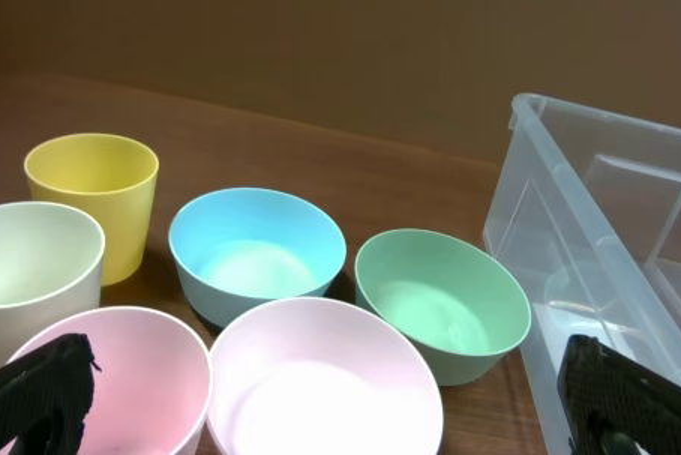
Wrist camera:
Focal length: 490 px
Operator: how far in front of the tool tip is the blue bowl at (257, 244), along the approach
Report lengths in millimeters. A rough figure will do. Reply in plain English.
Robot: Approximately 257 millimeters.
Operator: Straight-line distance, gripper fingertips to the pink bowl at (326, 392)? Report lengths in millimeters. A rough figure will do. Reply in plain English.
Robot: Something like 203 millimeters.
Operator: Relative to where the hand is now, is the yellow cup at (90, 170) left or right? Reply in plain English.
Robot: Left for the yellow cup at (90, 170).
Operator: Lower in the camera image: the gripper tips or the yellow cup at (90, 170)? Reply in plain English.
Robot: The gripper tips are lower in the camera image.
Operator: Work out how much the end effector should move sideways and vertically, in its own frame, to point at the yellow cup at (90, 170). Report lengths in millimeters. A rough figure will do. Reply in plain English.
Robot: Shift 165 millimeters left and 66 millimeters down.
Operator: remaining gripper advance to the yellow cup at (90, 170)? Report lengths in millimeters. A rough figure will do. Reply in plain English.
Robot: About 234 millimeters along the axis.
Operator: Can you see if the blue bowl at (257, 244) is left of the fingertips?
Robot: Yes.
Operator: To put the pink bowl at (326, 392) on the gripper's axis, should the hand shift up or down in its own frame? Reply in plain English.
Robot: To aim directly at the pink bowl at (326, 392), the end effector must shift, in its own frame, down.
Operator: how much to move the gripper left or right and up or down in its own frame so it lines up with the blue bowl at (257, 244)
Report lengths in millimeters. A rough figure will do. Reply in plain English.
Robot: It's 58 millimeters left and 140 millimeters down in the gripper's frame.
